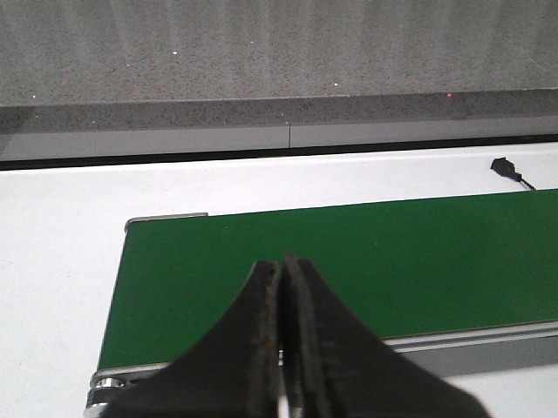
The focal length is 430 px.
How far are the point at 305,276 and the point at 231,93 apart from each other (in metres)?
0.481

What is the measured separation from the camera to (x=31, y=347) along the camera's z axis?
15.30 inches

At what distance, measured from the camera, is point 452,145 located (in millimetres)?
639

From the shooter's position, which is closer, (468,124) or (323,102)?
(323,102)

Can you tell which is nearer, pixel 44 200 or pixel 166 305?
pixel 166 305

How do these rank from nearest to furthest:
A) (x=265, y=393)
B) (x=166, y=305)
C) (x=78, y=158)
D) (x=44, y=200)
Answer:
(x=265, y=393)
(x=166, y=305)
(x=44, y=200)
(x=78, y=158)

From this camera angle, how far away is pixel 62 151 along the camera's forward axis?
58.7 centimetres

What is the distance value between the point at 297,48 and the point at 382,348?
58.1cm

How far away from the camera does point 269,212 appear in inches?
16.81

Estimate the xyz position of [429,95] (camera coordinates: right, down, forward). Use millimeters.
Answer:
(200, -126, 574)

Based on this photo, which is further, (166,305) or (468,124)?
(468,124)

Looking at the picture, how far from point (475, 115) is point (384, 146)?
0.430ft

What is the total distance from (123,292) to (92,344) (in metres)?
0.078

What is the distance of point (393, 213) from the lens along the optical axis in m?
0.427

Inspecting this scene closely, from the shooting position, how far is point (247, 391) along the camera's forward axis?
0.193 ft

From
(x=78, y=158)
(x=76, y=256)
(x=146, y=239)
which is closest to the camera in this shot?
(x=146, y=239)

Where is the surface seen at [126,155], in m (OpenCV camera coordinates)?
(-0.215, -0.048, 0.603)

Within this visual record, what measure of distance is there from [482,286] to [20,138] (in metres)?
0.568

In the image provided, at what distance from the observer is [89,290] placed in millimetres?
436

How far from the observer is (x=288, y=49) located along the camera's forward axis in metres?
0.608

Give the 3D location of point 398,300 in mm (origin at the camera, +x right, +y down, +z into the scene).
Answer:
(96, 90, 349)

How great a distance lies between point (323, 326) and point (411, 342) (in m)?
0.276

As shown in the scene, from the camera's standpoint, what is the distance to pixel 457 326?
332mm
